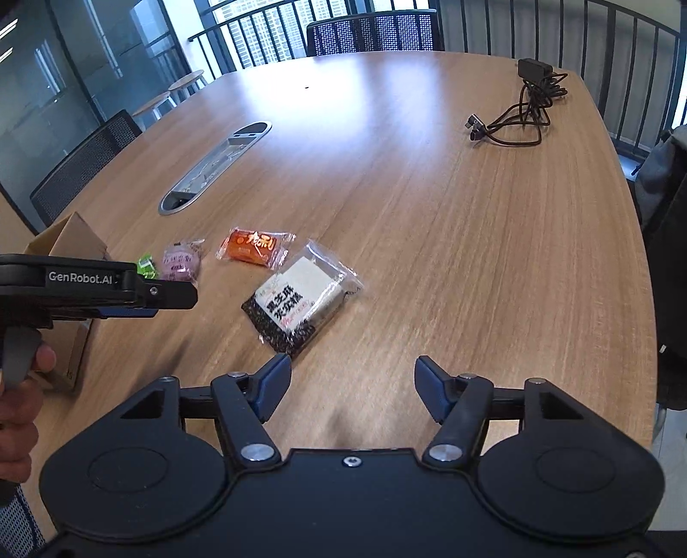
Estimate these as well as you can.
width of the orange biscuit pack in scene (inches): 1.2
